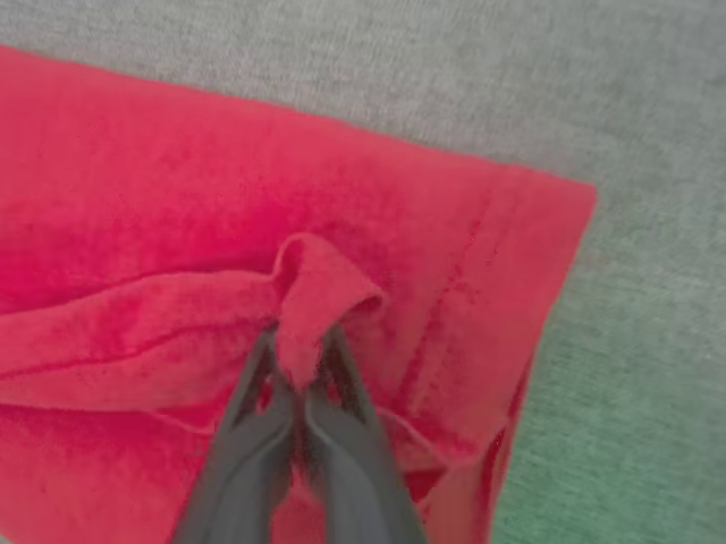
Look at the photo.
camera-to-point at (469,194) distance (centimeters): 11.4
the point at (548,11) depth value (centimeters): 14.2
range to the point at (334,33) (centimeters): 14.3
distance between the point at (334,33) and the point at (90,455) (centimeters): 11.8
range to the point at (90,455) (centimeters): 12.2
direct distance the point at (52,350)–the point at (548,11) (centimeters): 14.1
